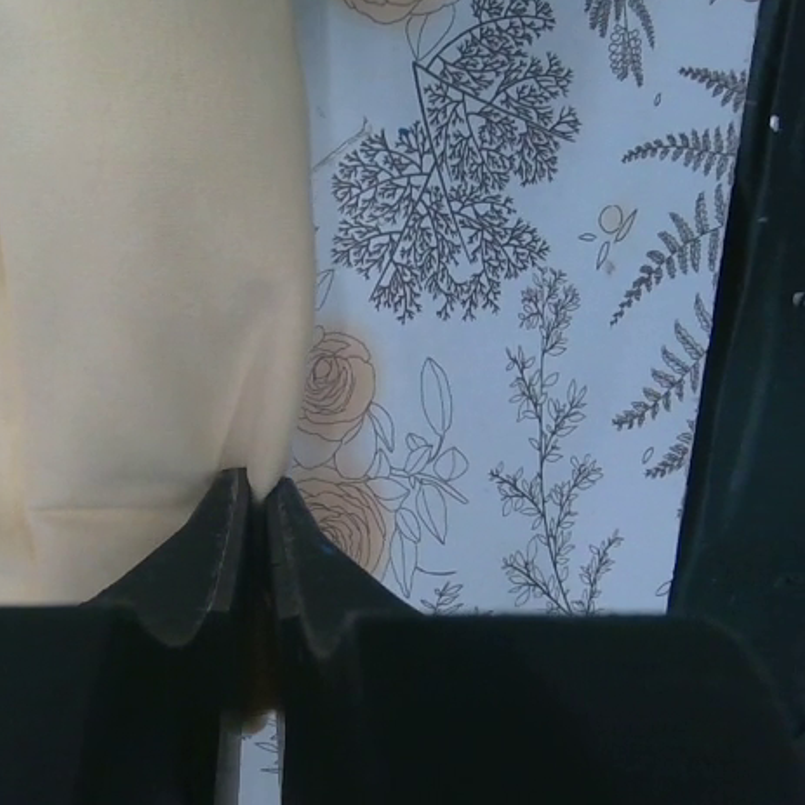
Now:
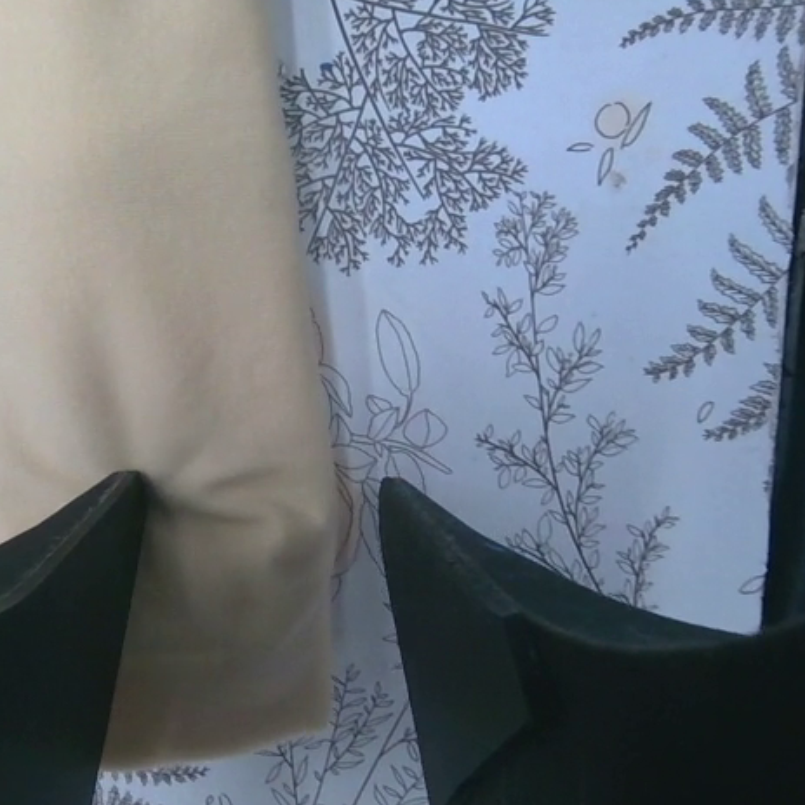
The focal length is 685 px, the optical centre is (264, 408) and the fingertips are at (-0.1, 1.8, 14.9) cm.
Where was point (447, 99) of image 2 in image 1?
[497, 180]
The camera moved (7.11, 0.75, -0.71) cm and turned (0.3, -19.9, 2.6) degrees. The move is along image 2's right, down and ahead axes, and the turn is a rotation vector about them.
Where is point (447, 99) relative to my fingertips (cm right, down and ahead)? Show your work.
In image 1: (497, 180)
Lens distortion: small
Without the rotation = (497, 180) rotated by (-0.3, 19.9, -2.6) degrees = (797, 118)
Disparity in x = 797 − 447 = 350 px
Pixels from centre = 797 − 264 = 533 px
Depth = (focal length × move right − pixels from centre × move ahead) ÷ disparity = (685 × 7.11 − 533 × (-0.71)) ÷ 350 = (4870.35 − (-378.43)) ÷ 350 = 5248.78 ÷ 350 = 15.0 cm
Right of the camera = (x − centre x) × depth ÷ focal length = (447 − 264) × 15.0 ÷ 685 = 4.0 cm
Down from the camera = (y − centre y) × depth ÷ focal length = (99 − 408) × 15.0 ÷ 685 = -6.8 cm
Offset = (right, down, depth) − fingertips = (4.0, -6.8, 15.0) − (-0.1, 1.8, 14.9) = (4.1, -8.6, 0.1) cm
Between the fingers? no
